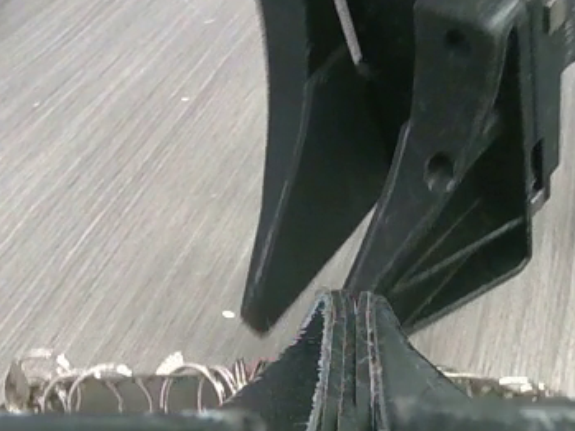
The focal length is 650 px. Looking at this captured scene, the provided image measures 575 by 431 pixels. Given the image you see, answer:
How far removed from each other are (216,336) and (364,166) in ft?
0.43

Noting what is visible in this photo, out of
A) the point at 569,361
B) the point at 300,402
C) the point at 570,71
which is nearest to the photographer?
the point at 300,402

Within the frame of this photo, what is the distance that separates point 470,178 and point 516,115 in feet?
0.10

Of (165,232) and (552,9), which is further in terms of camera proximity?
(165,232)

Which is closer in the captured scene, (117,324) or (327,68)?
(327,68)

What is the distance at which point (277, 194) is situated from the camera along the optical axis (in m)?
0.20

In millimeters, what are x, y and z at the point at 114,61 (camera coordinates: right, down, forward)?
(-117, -105, 461)

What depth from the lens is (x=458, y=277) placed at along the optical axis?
0.665 ft

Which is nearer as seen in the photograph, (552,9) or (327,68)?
(552,9)

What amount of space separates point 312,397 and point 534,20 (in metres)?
0.10

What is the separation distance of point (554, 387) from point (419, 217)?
17.2 cm

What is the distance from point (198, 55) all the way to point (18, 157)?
142 mm

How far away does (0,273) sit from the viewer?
337 mm

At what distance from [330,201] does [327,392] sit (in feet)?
0.42

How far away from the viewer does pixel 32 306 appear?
1.061 feet

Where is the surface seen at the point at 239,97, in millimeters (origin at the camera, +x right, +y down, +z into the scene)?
(-30, -77, 435)

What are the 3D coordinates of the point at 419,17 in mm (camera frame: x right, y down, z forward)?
(30, -45, 145)

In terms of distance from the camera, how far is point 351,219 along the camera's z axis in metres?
0.23

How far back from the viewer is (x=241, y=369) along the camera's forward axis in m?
0.30

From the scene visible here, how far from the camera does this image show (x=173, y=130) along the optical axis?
1.351ft

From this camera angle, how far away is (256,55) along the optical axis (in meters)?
0.47

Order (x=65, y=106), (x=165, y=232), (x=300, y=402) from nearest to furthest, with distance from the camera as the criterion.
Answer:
(x=300, y=402)
(x=165, y=232)
(x=65, y=106)

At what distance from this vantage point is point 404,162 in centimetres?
16.7
